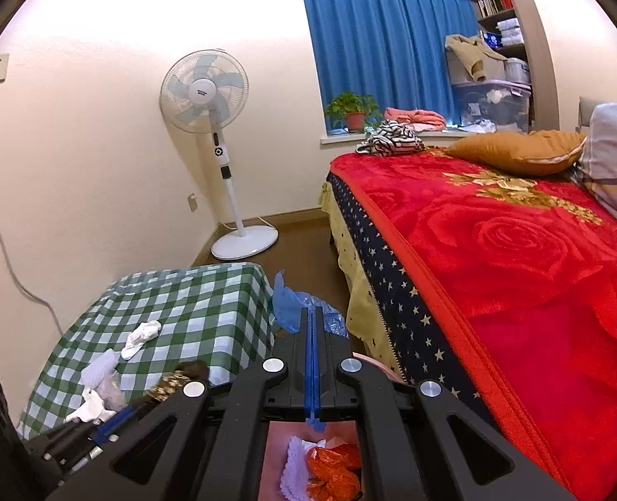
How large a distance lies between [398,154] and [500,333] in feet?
2.533

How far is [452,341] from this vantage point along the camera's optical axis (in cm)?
17.0

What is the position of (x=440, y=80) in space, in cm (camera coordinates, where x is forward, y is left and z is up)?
(166.2, -117.1, 152.4)

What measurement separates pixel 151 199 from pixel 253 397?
106.4cm

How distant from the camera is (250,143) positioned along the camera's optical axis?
1.370 meters

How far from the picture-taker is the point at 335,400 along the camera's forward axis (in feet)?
0.221

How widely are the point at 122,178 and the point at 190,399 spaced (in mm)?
942

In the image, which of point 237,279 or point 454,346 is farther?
point 237,279

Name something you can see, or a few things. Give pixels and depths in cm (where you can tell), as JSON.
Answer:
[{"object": "standing fan", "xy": [224, 157], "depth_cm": 120.6}, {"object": "bin", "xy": [276, 442], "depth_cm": 33.2}, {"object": "lilac cloth", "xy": [295, 471]}, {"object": "red blanket", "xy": [518, 252], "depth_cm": 21.1}]

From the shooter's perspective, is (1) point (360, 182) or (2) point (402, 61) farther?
(2) point (402, 61)

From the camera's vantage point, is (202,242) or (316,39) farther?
(316,39)

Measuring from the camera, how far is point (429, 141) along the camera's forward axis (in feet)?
4.566

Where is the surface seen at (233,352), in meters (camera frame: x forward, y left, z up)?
(0.347, 0.112, -0.152)

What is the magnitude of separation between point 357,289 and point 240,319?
212mm

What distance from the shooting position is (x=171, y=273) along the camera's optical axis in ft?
1.837

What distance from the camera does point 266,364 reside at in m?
0.079

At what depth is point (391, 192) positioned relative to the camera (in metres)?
0.462

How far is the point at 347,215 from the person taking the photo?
0.605m
